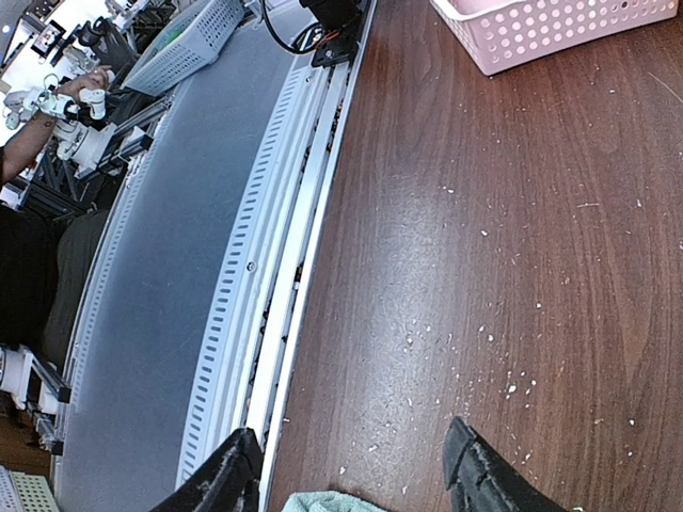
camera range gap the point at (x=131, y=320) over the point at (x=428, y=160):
14.1 centimetres
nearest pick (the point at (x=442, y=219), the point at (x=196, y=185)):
the point at (x=442, y=219)
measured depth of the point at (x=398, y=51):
40.8 centimetres
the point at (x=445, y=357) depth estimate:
25.1 centimetres
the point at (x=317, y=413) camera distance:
28.2 centimetres
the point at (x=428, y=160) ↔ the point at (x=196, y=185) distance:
34.8 centimetres
